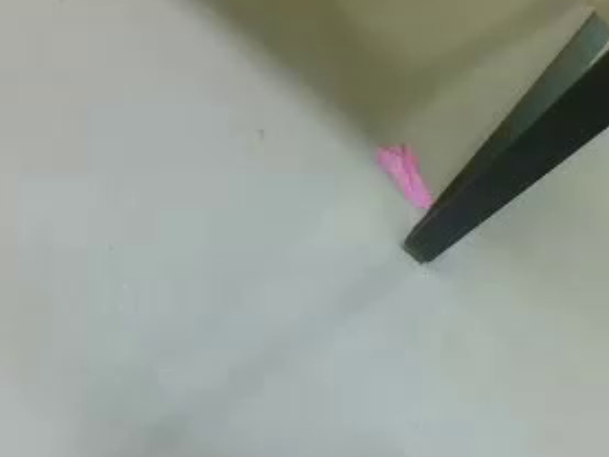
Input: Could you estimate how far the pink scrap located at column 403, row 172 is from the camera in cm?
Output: 25.9 cm
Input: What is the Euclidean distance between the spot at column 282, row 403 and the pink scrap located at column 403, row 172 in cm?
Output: 8.3 cm
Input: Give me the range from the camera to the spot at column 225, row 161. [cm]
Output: 25.9 cm
